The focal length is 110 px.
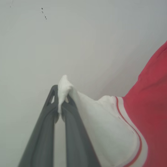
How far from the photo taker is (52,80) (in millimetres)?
391

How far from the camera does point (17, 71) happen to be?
352 millimetres

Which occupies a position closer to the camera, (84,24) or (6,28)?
(6,28)

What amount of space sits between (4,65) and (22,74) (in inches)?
2.78

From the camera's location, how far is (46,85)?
1.263 ft

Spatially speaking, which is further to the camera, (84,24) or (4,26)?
(84,24)

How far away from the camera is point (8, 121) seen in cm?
36.0

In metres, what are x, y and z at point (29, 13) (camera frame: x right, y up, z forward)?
(-0.180, 0.239, 0.351)

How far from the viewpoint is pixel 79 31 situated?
420 millimetres

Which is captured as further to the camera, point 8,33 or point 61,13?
point 61,13

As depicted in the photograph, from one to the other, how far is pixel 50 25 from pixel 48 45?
68mm

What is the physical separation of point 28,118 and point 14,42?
270 millimetres

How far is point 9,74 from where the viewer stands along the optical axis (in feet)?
1.128

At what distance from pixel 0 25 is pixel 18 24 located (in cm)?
5.9

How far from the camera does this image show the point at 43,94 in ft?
1.263

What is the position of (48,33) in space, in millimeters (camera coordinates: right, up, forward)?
(-122, 176, 379)

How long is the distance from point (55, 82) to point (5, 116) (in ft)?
0.680

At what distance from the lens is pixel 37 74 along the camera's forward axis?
381mm

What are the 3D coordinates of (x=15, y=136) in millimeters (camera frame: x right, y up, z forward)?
(-244, -193, 380)

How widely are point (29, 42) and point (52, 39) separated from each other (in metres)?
0.080

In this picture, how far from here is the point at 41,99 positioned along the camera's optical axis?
38.4cm
